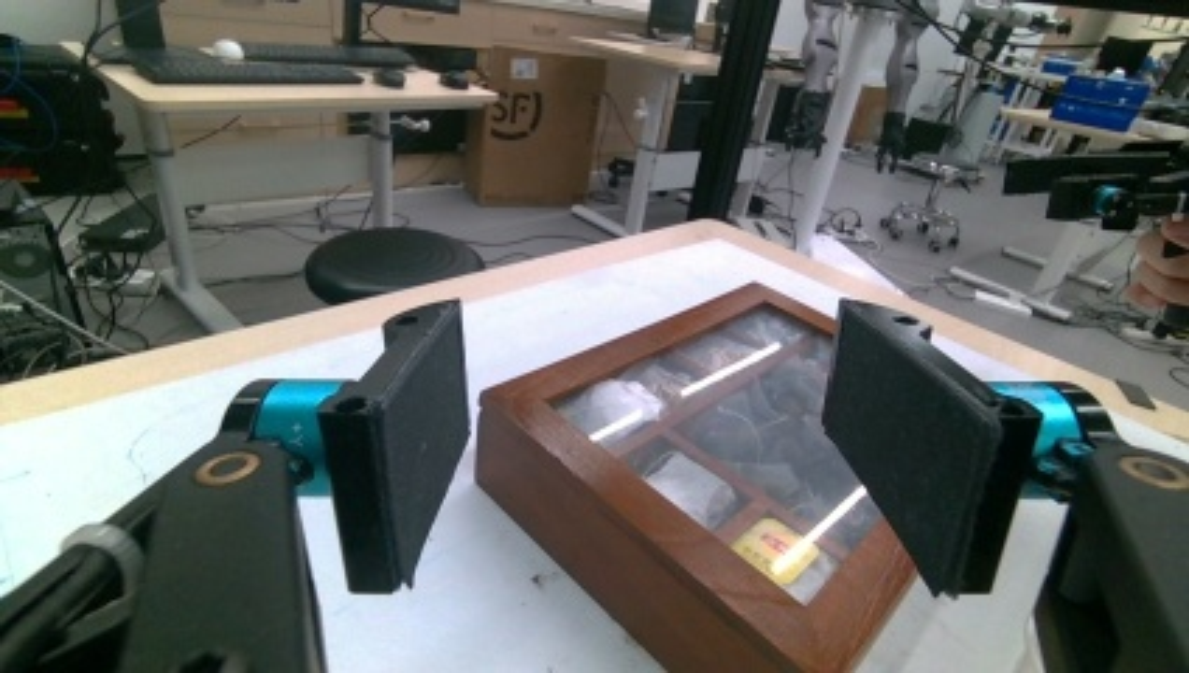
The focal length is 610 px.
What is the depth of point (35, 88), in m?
2.05
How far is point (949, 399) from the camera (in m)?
0.08
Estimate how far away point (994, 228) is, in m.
3.71
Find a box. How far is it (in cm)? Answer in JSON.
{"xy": [531, 133], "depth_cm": 270.9}
